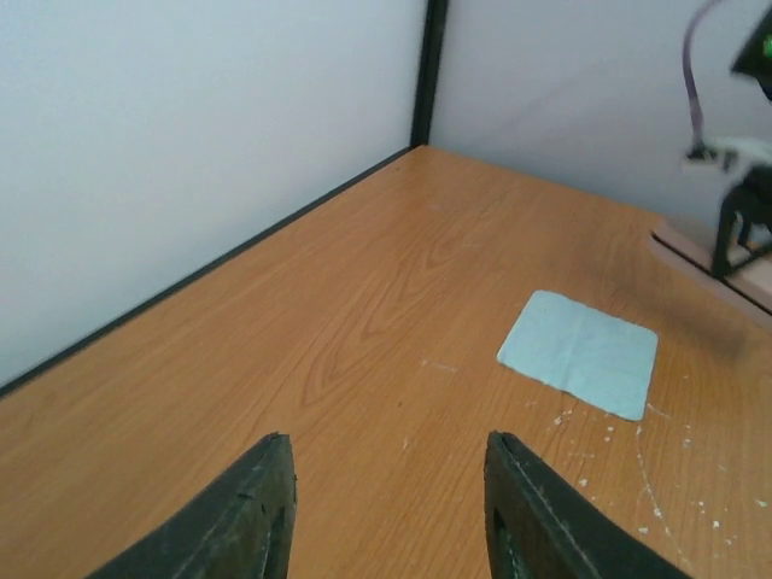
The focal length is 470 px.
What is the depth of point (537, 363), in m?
0.45
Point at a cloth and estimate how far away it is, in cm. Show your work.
Position in the image: (582, 354)
Opposite edges: (514, 325), (650, 379)
Apparent span = sqrt((650 - 514)**2 + (379 - 325)**2) = 146 px
True span ~ 13.5 cm
Depth = focal length * true span / apparent span = 470 * 13.5 / 146 = 43.5 cm
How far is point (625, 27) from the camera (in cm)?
67.2
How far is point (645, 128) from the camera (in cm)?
71.7
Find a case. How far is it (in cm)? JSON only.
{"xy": [689, 244], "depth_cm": 45.1}
